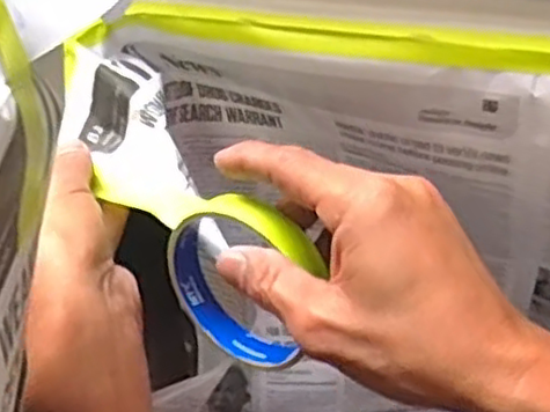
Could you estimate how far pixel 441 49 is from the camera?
369 millimetres

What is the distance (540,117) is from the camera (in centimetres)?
36.1

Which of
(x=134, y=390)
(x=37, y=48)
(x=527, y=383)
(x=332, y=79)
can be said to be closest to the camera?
(x=37, y=48)

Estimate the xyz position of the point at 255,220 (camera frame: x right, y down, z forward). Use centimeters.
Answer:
(-0.9, 0.6, 33.7)

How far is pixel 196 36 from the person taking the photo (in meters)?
0.414

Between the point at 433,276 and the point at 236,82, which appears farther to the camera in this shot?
the point at 236,82

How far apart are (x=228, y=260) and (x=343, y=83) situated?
0.393ft

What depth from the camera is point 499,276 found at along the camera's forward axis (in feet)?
1.564

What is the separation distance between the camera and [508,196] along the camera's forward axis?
41.0cm

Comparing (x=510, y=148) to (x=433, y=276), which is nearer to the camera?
(x=433, y=276)

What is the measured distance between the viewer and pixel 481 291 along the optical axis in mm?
286

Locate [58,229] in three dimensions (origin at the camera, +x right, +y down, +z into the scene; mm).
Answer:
(-93, 10, 335)

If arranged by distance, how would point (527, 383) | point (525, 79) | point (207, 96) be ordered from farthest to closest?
point (207, 96) > point (525, 79) > point (527, 383)

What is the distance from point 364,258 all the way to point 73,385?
0.392ft

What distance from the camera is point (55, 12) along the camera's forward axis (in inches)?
6.75

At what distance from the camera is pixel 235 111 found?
46.0cm

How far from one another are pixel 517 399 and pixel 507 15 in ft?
0.585

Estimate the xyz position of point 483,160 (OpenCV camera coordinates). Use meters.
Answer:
(0.105, -0.023, 0.392)

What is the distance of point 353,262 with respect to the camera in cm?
28.8

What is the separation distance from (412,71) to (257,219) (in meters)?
0.109

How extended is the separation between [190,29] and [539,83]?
6.98 inches

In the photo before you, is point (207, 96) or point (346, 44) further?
point (207, 96)

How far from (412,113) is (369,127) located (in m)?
0.030
